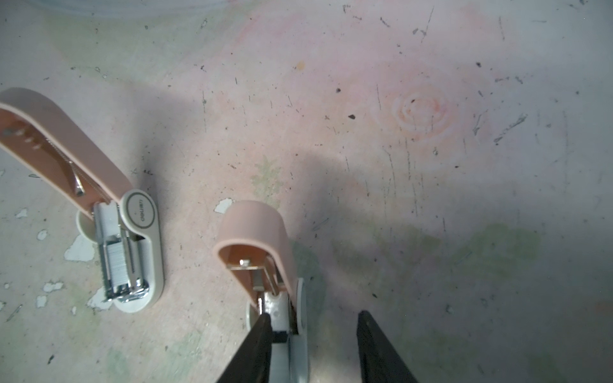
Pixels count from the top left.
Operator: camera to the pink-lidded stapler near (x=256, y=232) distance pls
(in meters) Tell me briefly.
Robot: The depth of the pink-lidded stapler near (x=256, y=232) is 0.068 m.
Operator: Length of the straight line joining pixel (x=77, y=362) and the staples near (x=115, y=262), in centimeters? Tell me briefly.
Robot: Measured in 3D, the distance from pixel (x=77, y=362) to the staples near (x=115, y=262) is 6.8 cm.
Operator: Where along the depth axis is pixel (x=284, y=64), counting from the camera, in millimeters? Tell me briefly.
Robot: Seen from the camera, pixel (x=284, y=64) lies at a depth of 155 mm.
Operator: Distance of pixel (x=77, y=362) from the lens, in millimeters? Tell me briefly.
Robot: Measured from the camera, pixel (x=77, y=362) is 132 mm away.
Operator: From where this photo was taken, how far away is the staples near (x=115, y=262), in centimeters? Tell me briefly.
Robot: Relative to the camera, the staples near (x=115, y=262) sits at a depth of 12.3 cm.
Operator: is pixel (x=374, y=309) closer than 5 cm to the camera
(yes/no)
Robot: no
